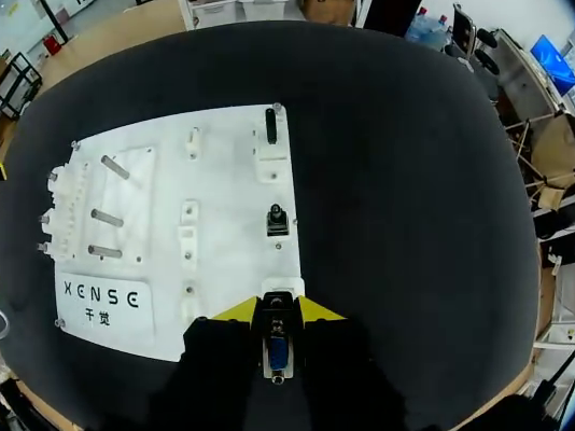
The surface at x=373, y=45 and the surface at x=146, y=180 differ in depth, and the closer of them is the surface at x=146, y=180.
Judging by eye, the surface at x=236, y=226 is 19 cm from the camera.
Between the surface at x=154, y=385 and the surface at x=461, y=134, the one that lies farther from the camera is the surface at x=461, y=134.
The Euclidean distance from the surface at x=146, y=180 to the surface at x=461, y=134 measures 41 cm.
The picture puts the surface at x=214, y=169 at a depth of 21 cm.
